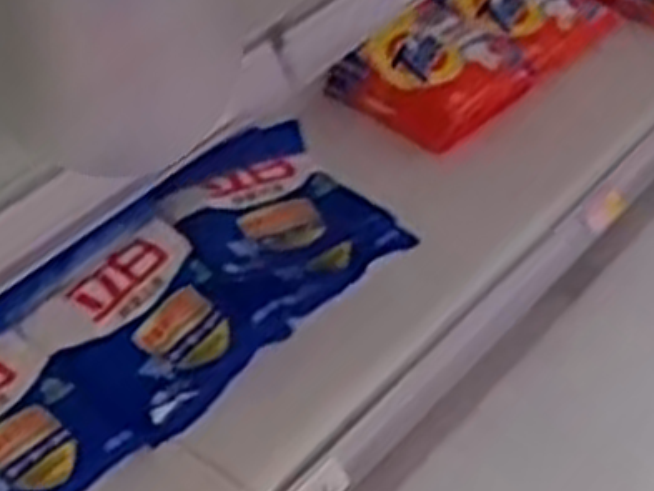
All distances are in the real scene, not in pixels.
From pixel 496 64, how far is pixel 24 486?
0.828 metres

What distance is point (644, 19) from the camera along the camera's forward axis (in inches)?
69.01

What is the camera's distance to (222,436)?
1250mm

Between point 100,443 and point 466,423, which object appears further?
point 466,423

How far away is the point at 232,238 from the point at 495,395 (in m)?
0.400

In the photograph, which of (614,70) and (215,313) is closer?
(215,313)

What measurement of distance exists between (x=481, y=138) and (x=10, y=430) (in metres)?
0.717

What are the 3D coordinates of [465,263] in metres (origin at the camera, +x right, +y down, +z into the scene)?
(0.159, 0.021, 1.511)

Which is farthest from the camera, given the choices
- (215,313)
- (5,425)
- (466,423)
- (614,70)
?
(614,70)

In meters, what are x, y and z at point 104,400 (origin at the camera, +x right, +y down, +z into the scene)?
(-0.213, 0.148, 1.224)

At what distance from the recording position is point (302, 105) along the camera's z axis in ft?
5.121

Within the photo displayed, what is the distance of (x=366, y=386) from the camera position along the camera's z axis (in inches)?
54.88

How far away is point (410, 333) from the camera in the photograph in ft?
4.773

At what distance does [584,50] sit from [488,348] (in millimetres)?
431

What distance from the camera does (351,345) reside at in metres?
1.382

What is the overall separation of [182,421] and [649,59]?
826mm

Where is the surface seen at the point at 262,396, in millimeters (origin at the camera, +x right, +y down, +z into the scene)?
(-65, 152, 1297)

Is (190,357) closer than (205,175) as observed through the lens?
Yes

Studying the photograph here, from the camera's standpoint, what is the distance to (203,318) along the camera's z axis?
1.296 meters

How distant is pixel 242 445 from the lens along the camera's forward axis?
1260 millimetres

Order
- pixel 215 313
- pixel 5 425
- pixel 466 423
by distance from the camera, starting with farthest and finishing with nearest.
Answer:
1. pixel 466 423
2. pixel 215 313
3. pixel 5 425

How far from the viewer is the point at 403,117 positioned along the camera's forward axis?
1.577 meters

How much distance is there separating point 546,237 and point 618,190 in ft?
0.424
